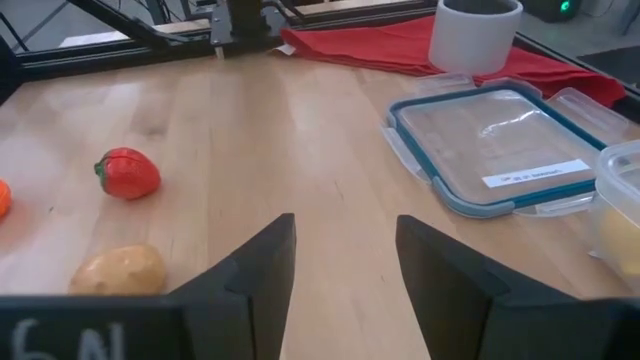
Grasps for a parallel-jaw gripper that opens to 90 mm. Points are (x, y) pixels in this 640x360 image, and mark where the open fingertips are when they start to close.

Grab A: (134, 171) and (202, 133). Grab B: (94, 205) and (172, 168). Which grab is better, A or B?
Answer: B

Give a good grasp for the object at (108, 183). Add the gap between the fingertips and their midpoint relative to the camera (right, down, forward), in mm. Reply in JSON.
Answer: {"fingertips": [[107, 215], [156, 156]], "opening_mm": 76, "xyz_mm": [-167, 4, 291]}

